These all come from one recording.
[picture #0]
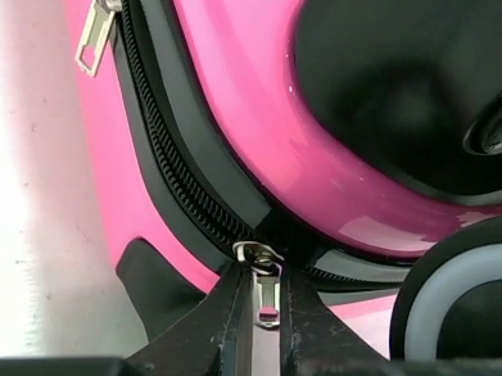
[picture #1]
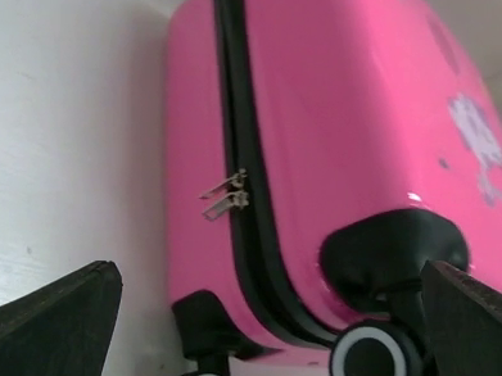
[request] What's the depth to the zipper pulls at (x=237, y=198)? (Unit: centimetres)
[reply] 37.1
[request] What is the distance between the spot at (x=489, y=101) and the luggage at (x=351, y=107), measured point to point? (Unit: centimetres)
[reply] 36.8
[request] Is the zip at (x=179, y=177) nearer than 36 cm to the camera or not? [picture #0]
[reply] Yes
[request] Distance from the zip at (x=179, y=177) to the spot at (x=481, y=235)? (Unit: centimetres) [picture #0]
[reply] 9.2
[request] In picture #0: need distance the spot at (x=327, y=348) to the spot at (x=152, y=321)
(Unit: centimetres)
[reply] 13.8
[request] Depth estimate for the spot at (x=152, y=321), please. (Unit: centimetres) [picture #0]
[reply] 20.4
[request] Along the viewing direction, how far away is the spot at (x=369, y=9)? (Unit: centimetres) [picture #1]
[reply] 36.6
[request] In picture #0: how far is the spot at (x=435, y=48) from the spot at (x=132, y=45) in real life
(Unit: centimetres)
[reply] 9.9
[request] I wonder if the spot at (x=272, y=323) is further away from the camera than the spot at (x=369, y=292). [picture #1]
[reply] Yes
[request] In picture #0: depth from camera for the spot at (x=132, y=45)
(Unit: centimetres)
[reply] 16.3
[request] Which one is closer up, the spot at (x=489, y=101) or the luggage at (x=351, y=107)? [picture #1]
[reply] luggage at (x=351, y=107)
